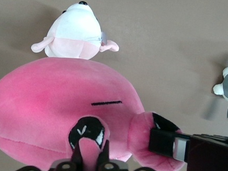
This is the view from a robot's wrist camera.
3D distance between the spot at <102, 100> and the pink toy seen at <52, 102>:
1.8 inches
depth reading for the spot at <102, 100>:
7.5 inches
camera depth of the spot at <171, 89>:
26.8 inches
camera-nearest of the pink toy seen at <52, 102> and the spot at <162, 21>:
the pink toy seen at <52, 102>
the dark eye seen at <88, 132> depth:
5.8 inches
